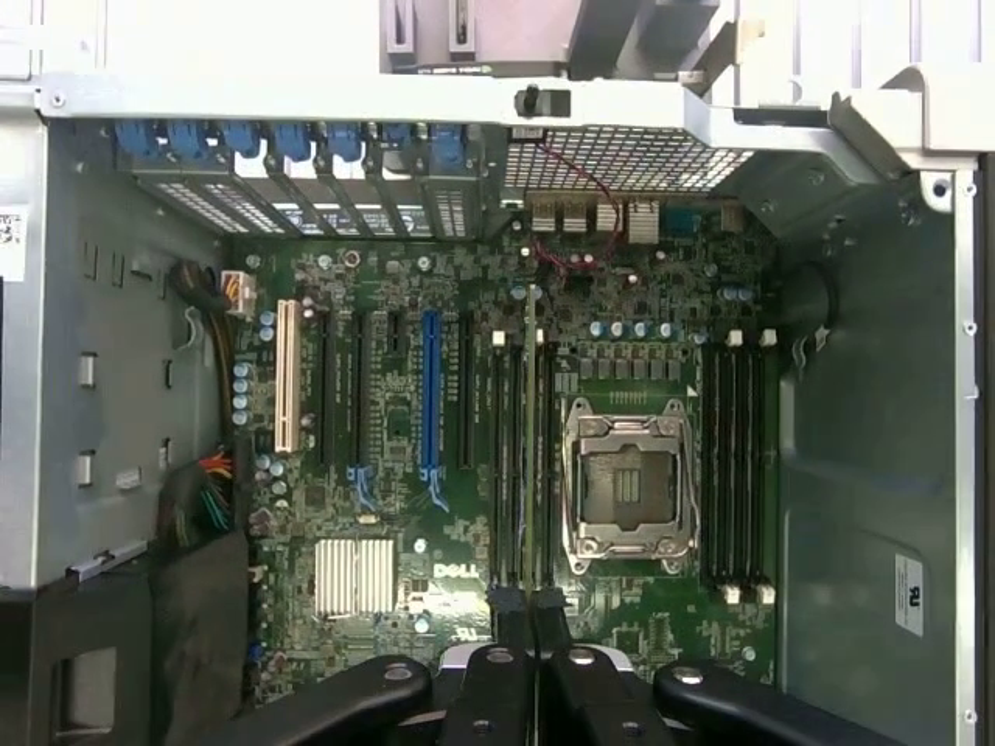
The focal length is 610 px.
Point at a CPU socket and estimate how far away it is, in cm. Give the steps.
Location: (630, 501)
Edge pixels: (626, 415), (631, 558)
Size in the image = sqrt((631 - 626)**2 + (558 - 415)**2) = 143 px
Actual size ~ 8.3 cm
Depth = focal length * actual size / size in the image = 610 * 8.3 / 143 = 35.4 cm
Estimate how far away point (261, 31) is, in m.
0.377
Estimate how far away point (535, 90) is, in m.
0.208
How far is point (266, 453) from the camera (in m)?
0.353
